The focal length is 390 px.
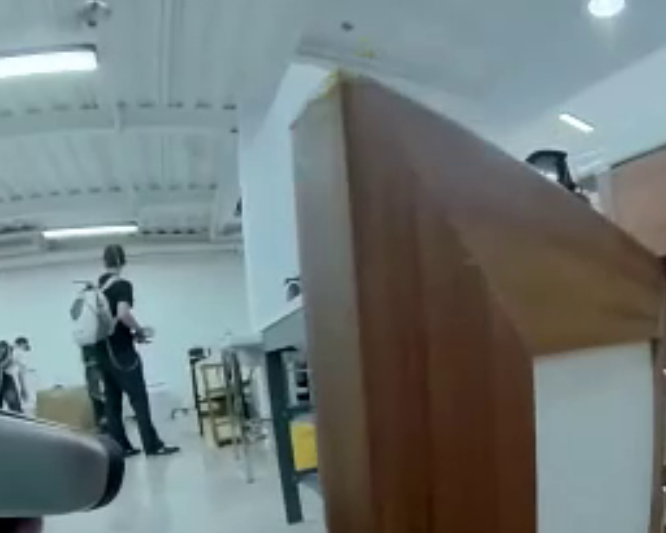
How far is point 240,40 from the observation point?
2.84 meters

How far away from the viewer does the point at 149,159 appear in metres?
4.29

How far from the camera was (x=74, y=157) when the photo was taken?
3897 millimetres

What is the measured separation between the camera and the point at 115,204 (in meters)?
4.86
